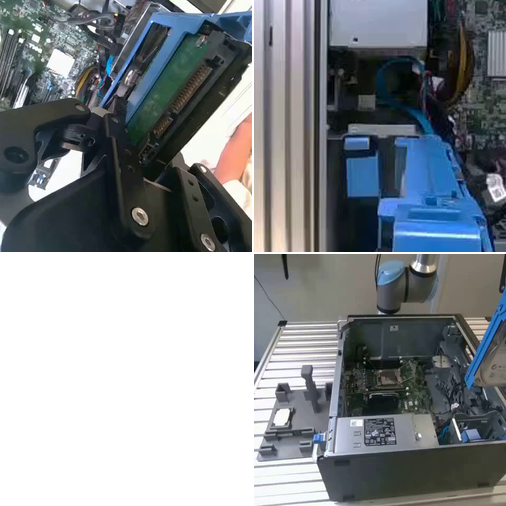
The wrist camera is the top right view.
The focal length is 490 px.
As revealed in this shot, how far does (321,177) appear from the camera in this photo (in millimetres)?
313

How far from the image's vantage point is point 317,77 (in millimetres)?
311

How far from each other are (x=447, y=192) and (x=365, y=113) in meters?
0.23

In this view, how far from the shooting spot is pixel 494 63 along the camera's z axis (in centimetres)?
44.5

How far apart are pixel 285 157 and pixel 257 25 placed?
0.435ft

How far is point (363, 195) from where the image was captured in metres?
0.33

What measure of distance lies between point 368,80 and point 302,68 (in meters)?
0.10

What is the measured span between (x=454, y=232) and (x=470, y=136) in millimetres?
352

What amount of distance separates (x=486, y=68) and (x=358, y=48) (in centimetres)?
17.2

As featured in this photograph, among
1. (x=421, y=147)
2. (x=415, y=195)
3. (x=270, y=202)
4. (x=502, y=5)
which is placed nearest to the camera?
(x=415, y=195)

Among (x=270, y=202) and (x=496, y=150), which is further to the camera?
(x=270, y=202)

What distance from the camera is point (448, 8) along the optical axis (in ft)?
1.23

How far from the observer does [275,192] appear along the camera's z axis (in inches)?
19.19

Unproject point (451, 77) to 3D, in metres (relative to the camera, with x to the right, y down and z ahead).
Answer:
(0.056, -0.039, 0.385)

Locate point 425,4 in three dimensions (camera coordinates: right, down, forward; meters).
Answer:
(0.029, -0.077, 0.309)

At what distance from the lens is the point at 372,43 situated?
0.31 m

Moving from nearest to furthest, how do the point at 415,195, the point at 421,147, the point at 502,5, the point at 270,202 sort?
the point at 415,195 → the point at 421,147 → the point at 502,5 → the point at 270,202

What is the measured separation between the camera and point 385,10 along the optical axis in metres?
0.31

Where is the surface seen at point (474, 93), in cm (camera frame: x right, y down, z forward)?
(8.8, -3.1, 45.3)

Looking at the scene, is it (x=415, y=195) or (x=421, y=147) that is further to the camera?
(x=421, y=147)

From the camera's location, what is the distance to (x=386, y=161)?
33.6 centimetres

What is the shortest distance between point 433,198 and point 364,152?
18.5 cm
